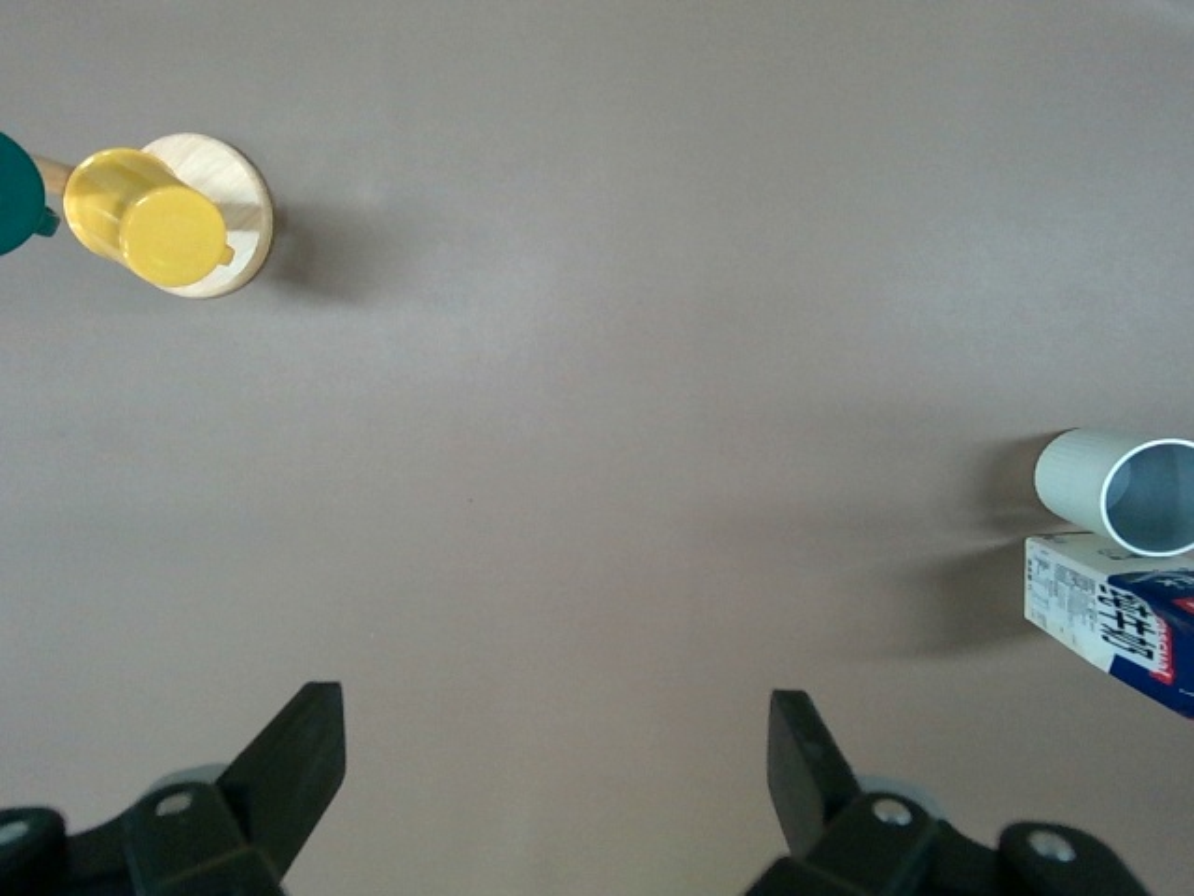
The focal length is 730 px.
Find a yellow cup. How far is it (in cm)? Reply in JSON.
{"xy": [125, 206], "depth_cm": 44.6}
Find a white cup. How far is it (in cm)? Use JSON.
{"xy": [1150, 471], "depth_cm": 54.8}
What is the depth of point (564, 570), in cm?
62.8
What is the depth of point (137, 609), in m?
0.66
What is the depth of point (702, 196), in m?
0.57
